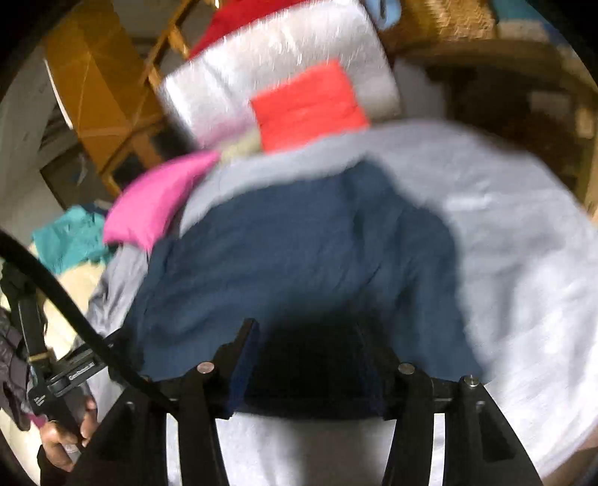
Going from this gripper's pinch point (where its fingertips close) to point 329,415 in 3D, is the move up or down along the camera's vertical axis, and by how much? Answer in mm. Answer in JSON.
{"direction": "down", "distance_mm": 67}

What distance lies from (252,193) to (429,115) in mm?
910

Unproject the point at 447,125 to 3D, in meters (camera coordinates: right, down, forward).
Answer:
(0.363, -0.342, 0.410)

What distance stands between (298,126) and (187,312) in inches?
27.28

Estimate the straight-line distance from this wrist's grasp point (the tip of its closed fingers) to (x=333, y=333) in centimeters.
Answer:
3.0

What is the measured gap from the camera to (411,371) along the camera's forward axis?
0.07 m

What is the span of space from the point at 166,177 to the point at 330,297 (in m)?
0.62

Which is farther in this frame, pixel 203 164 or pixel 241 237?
pixel 203 164

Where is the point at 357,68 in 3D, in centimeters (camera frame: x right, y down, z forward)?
(20.7, -72.7, 61.1)

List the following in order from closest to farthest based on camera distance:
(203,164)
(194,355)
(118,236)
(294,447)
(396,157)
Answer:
(294,447), (194,355), (396,157), (118,236), (203,164)

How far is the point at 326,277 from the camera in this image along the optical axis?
170mm

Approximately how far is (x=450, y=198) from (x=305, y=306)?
0.23 m

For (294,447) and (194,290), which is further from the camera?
(194,290)

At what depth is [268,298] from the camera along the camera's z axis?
0.17 m

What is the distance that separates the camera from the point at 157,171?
0.57m

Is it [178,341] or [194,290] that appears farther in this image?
[194,290]

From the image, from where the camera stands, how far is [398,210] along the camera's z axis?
18.4 centimetres

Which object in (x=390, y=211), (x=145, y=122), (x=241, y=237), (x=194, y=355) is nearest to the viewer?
(x=194, y=355)

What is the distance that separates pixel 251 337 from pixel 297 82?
88.4 centimetres

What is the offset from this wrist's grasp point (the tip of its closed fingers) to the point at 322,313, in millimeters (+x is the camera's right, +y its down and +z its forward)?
(13, -1, 27)

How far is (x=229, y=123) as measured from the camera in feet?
2.71

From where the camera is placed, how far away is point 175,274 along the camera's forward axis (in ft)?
0.79

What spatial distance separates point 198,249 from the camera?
24.7 centimetres

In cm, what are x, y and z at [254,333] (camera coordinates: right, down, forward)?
(-2.3, 3.4, 10.5)

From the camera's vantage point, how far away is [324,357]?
141mm

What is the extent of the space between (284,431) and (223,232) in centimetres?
20.7

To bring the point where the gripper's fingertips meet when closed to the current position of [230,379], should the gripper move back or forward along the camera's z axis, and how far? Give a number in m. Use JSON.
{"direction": "back", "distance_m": 0.059}
